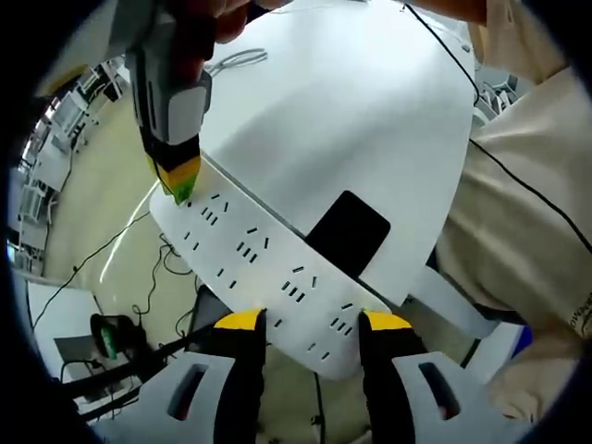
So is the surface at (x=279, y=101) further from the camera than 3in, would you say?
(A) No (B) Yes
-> B
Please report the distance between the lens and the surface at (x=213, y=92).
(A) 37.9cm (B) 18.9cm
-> B
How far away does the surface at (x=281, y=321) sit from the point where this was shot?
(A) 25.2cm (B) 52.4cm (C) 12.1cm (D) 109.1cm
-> C
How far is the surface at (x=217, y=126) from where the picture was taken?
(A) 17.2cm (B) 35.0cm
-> A
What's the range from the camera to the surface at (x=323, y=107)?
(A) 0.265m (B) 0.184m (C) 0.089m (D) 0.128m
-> B
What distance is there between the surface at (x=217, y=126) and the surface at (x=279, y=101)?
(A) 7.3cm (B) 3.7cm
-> A
